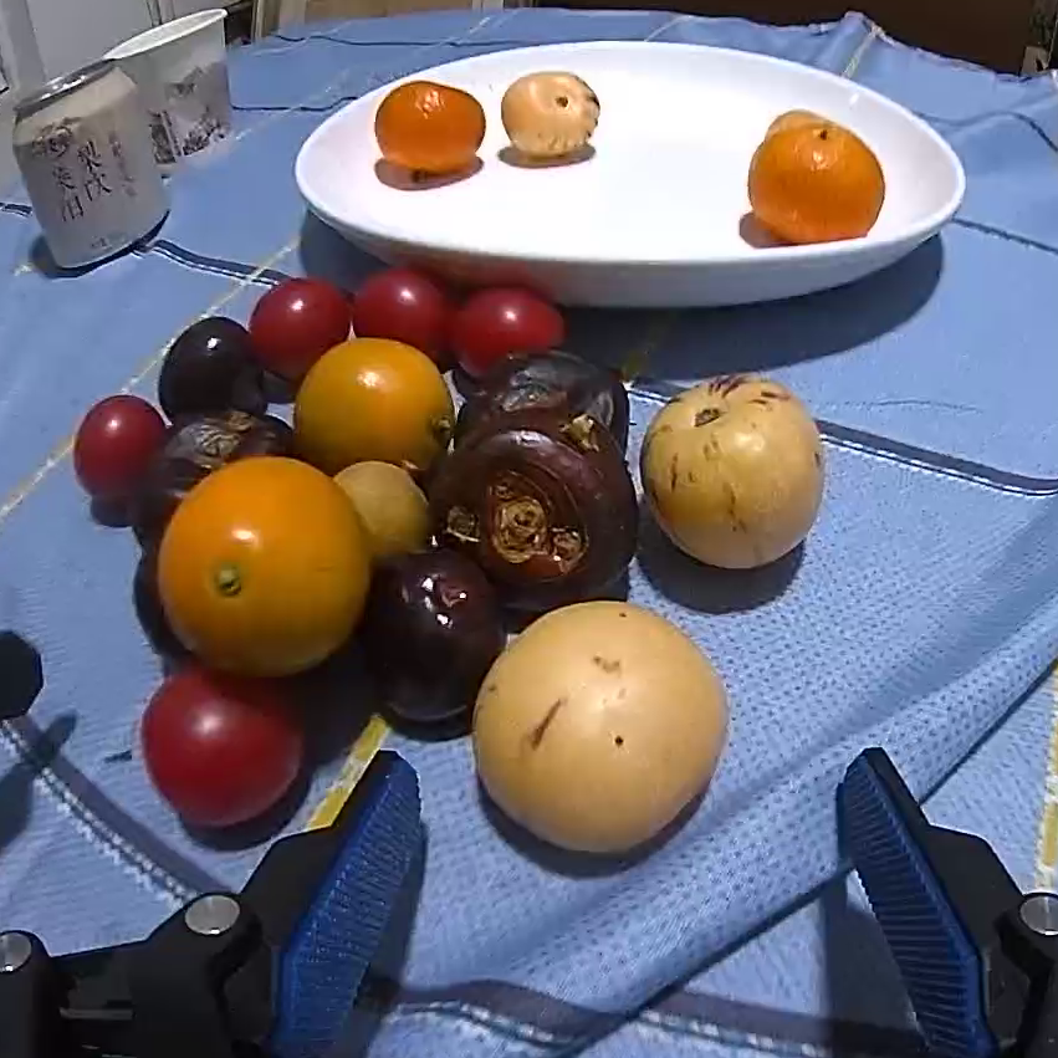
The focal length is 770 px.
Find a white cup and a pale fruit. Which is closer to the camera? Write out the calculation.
White cup: at (183, 80), depth ≈ 28.8 cm
Pale fruit: at (599, 726), depth ≈ 11.4 cm
Depths: 11.4 < 28.8
Answer: pale fruit
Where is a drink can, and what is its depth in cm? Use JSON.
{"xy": [90, 167], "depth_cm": 23.4}
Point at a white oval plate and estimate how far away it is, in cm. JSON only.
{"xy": [630, 279], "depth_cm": 18.7}
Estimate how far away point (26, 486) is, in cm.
18.4
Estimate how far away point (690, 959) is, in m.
0.106
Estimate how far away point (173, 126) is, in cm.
30.5
